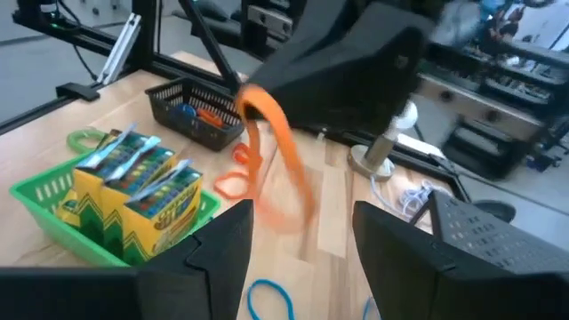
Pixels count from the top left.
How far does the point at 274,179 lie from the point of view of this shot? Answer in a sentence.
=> The distance between the camera and the point at 274,179 comes out to 461 mm.
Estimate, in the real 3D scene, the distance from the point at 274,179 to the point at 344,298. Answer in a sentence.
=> The distance of the point at 274,179 from the point at 344,298 is about 202 mm.
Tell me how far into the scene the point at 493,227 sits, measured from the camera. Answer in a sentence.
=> The distance from the camera to the point at 493,227 is 290 mm.
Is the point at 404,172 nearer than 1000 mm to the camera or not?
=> yep
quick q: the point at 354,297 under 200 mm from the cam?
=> nope
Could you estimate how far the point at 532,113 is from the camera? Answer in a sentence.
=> The distance between the camera and the point at 532,113 comes out to 118 mm.
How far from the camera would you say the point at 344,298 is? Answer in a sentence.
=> The point at 344,298 sits 330 mm from the camera.
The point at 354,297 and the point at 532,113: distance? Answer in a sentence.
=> The segment joining the point at 354,297 and the point at 532,113 has a length of 282 mm.
